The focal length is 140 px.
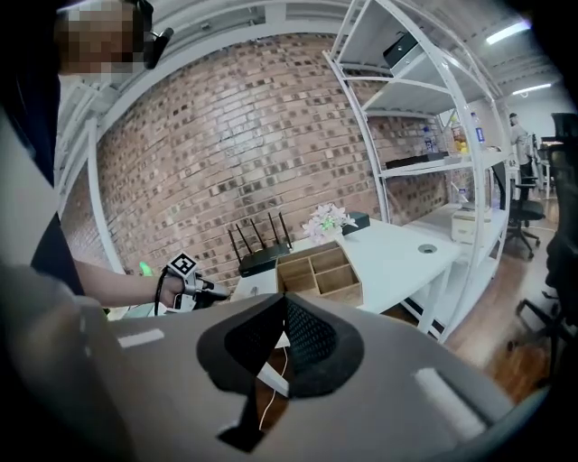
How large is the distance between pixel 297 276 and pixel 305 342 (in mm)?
306

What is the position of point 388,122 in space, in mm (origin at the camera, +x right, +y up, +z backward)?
(689, 735, -666)

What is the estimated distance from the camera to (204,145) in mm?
664

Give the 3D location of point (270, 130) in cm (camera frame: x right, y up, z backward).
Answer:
(-10.2, 56.1, -67.3)

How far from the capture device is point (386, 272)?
0.34 m

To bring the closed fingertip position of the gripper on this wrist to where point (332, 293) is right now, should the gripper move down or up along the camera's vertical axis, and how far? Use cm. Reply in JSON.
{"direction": "down", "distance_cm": 8.6}

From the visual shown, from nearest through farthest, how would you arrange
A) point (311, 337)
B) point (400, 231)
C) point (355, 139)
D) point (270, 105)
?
point (311, 337) < point (400, 231) < point (270, 105) < point (355, 139)

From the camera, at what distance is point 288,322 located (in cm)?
9.6

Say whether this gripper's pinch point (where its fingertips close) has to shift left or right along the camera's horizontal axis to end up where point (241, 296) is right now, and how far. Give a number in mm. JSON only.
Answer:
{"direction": "left", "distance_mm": 164}

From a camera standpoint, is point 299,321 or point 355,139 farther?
point 355,139

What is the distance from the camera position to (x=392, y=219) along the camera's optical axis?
816mm

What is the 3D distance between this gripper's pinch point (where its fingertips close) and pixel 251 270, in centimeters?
51.3

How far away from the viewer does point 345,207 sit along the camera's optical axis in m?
0.79

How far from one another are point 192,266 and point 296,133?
0.80m

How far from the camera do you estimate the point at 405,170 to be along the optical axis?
0.50 meters

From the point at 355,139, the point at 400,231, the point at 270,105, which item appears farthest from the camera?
the point at 355,139

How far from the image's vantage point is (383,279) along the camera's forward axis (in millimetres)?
319

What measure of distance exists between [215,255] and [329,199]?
31.20 inches

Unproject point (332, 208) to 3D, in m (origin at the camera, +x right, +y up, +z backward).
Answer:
(0.172, 0.078, -0.513)

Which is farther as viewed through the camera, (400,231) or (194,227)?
(194,227)

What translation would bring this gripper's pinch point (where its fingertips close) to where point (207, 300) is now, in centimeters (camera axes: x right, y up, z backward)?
(-21.4, -14.3, -20.9)

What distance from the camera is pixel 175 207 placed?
72.9 centimetres

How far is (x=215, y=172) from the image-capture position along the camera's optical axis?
27.81 inches

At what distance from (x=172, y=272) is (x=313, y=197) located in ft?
2.37

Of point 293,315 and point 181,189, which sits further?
point 181,189

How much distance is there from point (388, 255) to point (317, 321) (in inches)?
18.18

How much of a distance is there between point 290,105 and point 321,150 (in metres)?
0.34
